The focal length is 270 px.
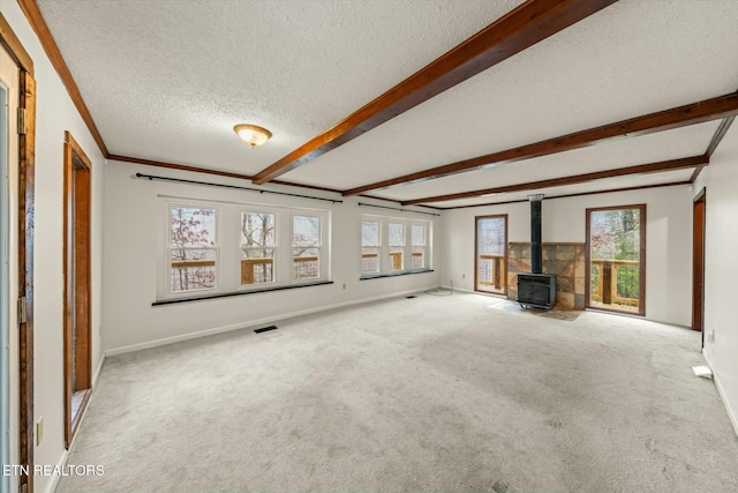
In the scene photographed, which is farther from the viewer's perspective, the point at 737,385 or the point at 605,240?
the point at 605,240

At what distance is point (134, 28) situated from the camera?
135 cm

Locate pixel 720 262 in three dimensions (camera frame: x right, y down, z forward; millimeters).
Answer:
(3272, 150, 2537)

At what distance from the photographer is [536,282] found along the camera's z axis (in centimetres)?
546

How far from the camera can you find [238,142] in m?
2.92

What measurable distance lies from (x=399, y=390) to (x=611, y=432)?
155 centimetres

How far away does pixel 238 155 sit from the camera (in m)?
3.34

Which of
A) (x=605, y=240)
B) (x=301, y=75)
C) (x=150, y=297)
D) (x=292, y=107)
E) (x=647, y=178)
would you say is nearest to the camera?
(x=301, y=75)

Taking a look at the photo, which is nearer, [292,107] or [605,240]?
[292,107]

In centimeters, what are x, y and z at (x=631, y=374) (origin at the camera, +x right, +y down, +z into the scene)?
(268, 131, 278)

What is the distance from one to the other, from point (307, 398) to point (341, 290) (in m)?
3.32

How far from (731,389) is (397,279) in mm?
5095

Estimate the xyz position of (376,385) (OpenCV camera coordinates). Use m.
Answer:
(0.07, 1.32, 2.59)

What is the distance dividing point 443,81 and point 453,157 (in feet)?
6.38

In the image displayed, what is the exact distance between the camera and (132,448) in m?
1.79

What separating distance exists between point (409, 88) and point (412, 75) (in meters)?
0.07

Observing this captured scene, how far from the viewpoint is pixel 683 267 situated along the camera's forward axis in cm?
439

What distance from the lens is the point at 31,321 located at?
4.05ft

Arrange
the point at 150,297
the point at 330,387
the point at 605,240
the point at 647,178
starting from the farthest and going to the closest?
the point at 605,240 > the point at 647,178 > the point at 150,297 > the point at 330,387

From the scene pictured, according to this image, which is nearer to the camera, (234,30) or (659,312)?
(234,30)

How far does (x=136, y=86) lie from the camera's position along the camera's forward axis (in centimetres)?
185

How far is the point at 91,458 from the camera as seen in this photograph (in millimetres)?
1708

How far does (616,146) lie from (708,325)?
7.35 ft
